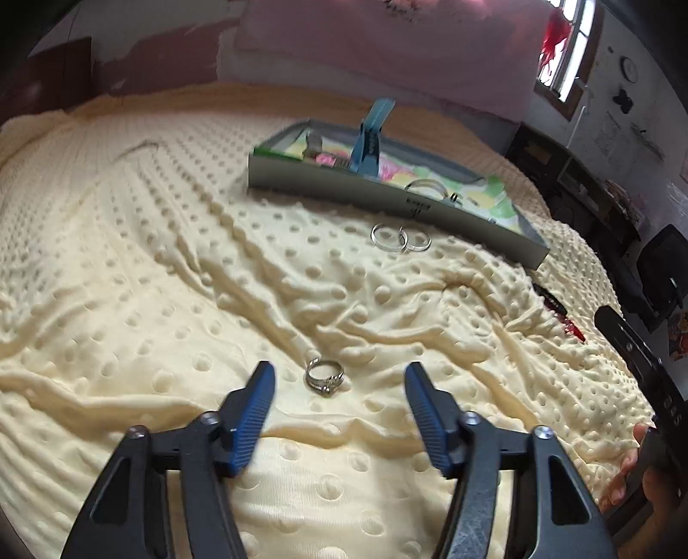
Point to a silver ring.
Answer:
(325, 377)

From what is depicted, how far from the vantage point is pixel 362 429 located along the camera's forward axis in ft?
0.354

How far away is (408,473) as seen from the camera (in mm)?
97

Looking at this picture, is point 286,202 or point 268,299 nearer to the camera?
point 268,299

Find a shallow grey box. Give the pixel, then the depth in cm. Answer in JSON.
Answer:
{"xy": [344, 191], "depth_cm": 22.5}

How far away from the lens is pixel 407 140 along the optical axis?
2.166ft

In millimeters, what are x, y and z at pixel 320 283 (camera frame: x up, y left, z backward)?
(10, 12, -162)

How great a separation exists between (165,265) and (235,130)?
0.974ft

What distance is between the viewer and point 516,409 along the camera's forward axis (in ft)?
0.433

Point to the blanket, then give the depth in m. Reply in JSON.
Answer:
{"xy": [150, 257], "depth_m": 0.156}

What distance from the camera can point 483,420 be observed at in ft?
0.236

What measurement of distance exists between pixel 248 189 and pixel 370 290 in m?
0.154

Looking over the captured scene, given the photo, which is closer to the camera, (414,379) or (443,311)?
(414,379)

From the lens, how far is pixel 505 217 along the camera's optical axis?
13.00 inches

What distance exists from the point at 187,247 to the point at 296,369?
11.6 cm

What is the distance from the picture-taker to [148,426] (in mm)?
77

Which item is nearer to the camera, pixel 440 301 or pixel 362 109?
pixel 440 301

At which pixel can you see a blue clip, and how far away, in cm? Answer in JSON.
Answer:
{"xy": [368, 142], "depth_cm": 25.4}

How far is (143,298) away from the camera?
0.122 metres

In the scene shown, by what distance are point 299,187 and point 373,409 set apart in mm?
197

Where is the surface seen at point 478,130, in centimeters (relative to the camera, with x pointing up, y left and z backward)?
(80.6, -65.5, -93.6)
